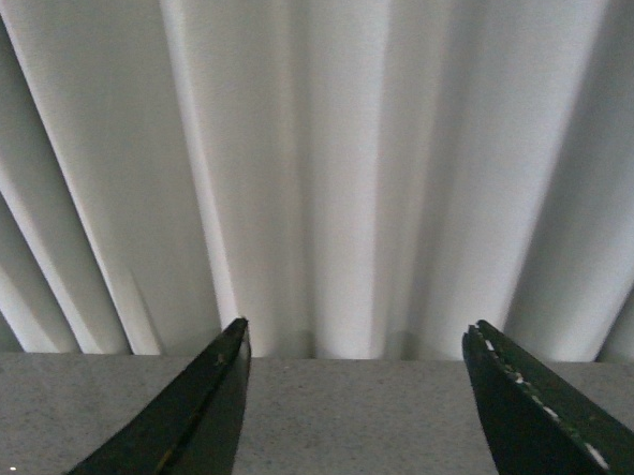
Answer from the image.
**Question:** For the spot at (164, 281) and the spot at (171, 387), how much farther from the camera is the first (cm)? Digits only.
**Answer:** 41.0

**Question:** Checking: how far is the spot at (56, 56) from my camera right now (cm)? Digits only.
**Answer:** 32.3

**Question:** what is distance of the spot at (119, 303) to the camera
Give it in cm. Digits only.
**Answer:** 45.5

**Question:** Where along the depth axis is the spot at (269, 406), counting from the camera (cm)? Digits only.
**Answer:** 46.7

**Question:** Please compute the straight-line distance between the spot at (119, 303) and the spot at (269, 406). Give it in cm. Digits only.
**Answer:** 19.7

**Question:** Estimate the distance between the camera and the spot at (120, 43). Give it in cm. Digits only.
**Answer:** 34.7

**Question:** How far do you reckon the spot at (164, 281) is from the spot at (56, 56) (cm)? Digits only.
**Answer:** 25.0

